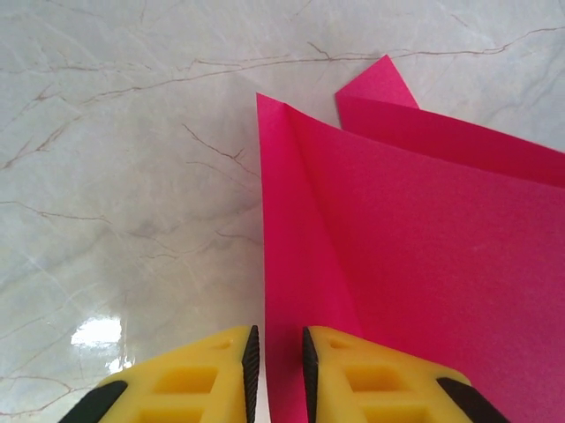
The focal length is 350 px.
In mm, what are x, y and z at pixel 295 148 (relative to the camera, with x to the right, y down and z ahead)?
(5, -19, 101)

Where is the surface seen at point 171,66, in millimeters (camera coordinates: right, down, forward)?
(-28, -38, 90)

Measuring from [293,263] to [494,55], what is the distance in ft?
0.308

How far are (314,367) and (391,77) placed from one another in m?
0.084

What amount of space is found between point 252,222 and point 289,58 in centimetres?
4.8

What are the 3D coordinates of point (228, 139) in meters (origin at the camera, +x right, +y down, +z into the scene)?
(-0.014, -0.020, 0.097)

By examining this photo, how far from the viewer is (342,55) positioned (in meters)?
0.100

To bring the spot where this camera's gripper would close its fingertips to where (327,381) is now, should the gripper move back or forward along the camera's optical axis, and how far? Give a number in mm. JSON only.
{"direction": "back", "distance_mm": 29}

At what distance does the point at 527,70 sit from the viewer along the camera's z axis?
0.115m

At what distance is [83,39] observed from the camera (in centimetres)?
8.5

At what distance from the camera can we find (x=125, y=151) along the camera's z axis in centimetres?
9.1

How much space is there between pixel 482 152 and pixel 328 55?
2.09 inches

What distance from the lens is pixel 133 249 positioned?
95mm

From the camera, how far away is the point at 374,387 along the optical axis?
0.072 m

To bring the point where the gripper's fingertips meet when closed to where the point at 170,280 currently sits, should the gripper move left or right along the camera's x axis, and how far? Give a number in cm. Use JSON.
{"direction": "left", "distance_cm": 3.1}

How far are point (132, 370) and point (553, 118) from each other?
0.150 meters

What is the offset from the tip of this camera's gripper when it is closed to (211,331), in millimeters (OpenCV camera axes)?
(-21, 1, 12)

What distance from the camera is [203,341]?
3.14 inches

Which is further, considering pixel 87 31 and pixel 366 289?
pixel 366 289

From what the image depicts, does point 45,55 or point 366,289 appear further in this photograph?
point 366,289

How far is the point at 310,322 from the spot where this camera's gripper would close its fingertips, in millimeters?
14

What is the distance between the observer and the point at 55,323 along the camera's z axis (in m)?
0.094

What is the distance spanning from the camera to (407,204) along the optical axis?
0.314 ft
